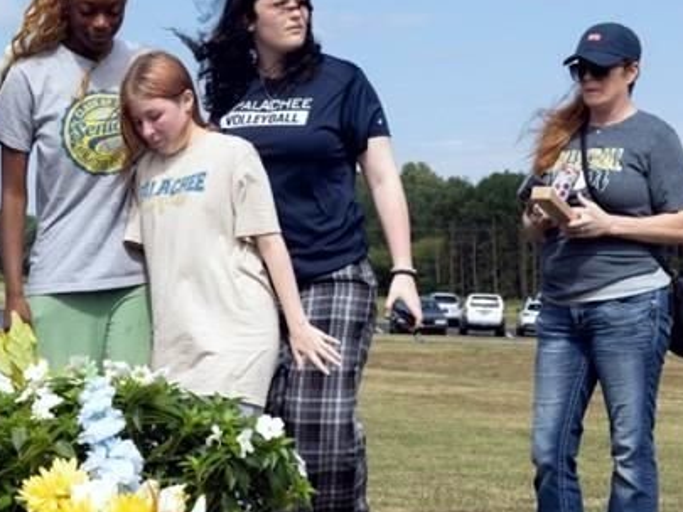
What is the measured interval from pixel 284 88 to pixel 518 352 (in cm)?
3504

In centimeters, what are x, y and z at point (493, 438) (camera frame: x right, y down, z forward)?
(146, 177, 1708)

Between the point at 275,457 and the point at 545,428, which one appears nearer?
the point at 275,457

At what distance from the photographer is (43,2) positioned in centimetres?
491

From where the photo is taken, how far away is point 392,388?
1053 inches

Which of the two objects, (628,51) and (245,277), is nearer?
(245,277)

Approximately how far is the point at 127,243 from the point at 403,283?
102 cm

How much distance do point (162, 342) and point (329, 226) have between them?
1083 mm

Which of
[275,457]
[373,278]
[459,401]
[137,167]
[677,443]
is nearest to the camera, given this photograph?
[275,457]

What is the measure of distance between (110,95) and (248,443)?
51.9 inches

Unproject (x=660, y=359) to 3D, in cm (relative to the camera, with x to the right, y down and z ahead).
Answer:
(111, 37, 627)

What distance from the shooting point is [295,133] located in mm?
5612

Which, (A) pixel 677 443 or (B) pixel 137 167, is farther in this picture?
(A) pixel 677 443

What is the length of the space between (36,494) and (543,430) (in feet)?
9.91

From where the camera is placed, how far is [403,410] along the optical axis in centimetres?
2164

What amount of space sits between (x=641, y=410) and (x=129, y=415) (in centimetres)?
268

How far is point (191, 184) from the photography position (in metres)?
4.71

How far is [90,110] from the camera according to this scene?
4864mm

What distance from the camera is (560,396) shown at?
20.9 feet

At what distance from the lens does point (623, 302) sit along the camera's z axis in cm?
625

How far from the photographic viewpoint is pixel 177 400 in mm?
4079

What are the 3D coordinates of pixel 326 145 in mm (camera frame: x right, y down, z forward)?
(-49, -352, 5627)

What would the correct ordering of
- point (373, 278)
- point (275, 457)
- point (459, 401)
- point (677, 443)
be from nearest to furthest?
point (275, 457) < point (373, 278) < point (677, 443) < point (459, 401)
